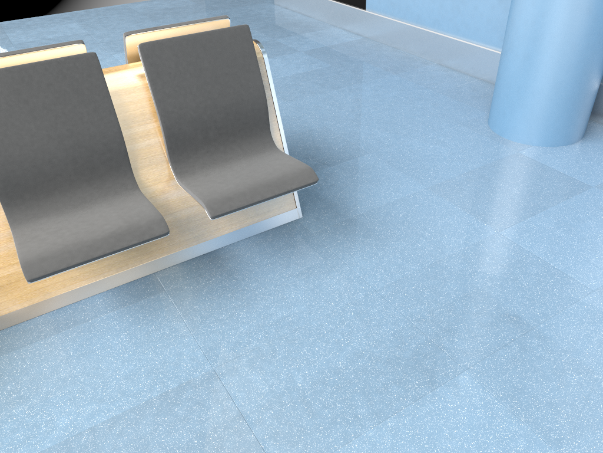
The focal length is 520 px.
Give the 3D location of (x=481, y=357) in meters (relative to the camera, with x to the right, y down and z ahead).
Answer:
(0.65, 0.47, 1.87)

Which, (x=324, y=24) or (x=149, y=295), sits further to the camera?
(x=324, y=24)

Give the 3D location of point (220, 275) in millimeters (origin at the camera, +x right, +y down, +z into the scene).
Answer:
(-353, 214, 2275)

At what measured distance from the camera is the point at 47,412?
173cm

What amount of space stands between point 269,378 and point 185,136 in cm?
106

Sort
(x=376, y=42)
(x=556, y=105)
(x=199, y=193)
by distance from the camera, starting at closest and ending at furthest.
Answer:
1. (x=199, y=193)
2. (x=556, y=105)
3. (x=376, y=42)

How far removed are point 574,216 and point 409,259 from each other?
0.91 meters

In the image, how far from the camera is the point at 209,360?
74.5 inches

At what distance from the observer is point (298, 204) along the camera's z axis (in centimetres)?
260

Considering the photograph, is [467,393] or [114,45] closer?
[467,393]

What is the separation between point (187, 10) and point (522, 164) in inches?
188

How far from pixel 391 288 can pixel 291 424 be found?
75cm

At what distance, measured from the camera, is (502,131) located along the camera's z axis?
3.29 metres

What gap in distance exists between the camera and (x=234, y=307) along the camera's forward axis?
2112 mm

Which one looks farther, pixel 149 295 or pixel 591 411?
pixel 149 295

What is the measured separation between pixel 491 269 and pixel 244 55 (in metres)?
1.42

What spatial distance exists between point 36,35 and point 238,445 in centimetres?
546

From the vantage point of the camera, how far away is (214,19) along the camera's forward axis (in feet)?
7.74

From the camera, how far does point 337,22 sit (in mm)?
5499

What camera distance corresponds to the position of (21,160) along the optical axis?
1.91 m

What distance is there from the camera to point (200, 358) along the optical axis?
6.23 ft

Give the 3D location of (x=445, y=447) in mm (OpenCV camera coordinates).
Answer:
(439, 673, 1593)

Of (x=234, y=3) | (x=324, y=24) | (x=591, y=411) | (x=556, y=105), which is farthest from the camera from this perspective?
(x=234, y=3)
